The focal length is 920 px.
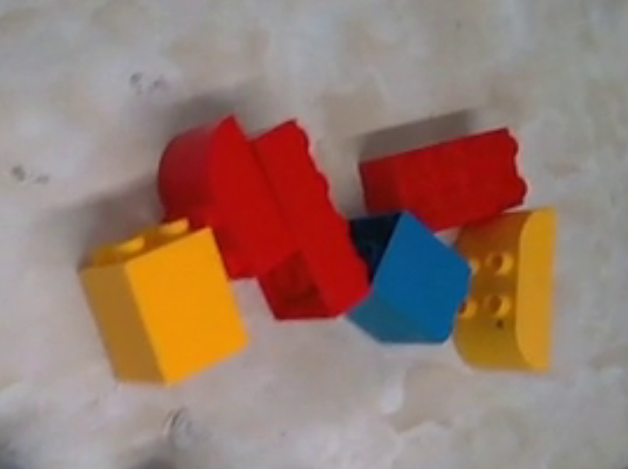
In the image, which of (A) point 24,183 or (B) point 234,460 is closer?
(A) point 24,183

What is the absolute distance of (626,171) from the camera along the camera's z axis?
1.496 ft

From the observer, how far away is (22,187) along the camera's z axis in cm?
27.0

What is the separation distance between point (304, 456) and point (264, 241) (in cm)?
8.7

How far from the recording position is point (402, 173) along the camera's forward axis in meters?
0.342

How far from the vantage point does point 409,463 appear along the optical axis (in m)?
0.357

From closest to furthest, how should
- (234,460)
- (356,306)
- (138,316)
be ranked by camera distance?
1. (138,316)
2. (234,460)
3. (356,306)

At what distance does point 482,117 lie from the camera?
39.9 centimetres

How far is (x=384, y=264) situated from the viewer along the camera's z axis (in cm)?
31.6

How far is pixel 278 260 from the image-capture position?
29.0cm

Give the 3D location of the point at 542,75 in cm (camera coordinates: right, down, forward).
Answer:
(9.7, -6.8, 42.5)

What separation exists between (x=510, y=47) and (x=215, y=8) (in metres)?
0.147

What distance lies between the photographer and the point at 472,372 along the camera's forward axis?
382mm

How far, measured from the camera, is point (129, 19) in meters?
0.299

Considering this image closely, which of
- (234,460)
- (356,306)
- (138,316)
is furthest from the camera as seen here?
(356,306)

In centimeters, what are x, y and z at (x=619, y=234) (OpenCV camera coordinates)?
(13.7, 0.1, 44.8)

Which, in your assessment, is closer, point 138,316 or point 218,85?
point 138,316

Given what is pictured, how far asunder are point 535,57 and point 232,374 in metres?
0.206

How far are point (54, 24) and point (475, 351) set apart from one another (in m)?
0.201

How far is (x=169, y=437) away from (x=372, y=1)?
18.4cm

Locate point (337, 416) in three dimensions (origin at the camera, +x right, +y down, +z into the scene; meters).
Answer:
(0.008, 0.066, 0.337)

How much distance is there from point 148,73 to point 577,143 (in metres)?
0.216

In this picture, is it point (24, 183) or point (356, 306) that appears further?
point (356, 306)
